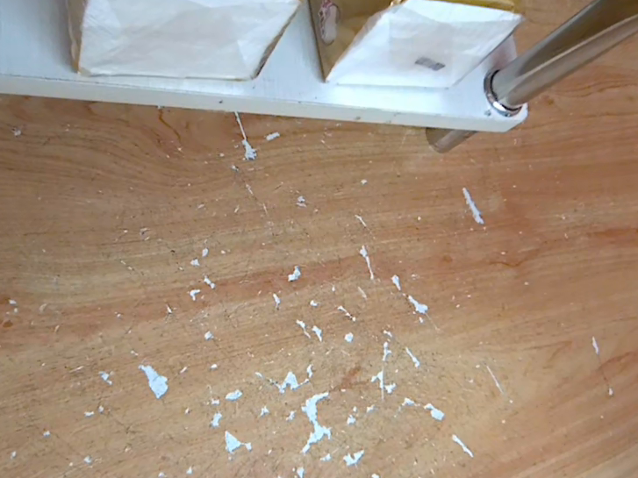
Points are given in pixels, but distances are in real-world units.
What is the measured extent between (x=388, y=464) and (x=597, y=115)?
1.142 feet

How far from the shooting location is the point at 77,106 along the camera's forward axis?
0.320 meters

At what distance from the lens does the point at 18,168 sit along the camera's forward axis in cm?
29.8

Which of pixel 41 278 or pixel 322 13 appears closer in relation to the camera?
pixel 41 278

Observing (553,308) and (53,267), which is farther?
(553,308)

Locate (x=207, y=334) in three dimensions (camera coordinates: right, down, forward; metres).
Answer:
(-0.062, 0.050, 0.321)

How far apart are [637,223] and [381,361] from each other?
286 millimetres

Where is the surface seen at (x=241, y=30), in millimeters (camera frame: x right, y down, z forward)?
(-33, -82, 253)

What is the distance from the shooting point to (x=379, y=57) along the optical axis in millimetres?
305

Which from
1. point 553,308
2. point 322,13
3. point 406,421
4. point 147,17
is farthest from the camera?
point 553,308

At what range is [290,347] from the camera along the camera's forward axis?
0.341m

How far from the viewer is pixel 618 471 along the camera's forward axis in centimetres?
43.2

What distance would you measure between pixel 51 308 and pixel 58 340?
0.016 m

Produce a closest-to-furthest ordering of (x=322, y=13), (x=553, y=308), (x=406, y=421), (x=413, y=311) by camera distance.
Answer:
(x=322, y=13), (x=406, y=421), (x=413, y=311), (x=553, y=308)

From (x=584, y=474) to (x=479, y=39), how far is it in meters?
0.291

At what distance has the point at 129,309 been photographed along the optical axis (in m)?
0.305

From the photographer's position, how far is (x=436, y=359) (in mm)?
386

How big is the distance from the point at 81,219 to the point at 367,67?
0.549 feet

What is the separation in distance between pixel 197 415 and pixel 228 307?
58mm

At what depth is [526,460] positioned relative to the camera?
39.7cm

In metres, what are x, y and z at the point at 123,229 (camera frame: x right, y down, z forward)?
(-0.106, -0.004, 0.314)

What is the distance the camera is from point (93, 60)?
249 mm
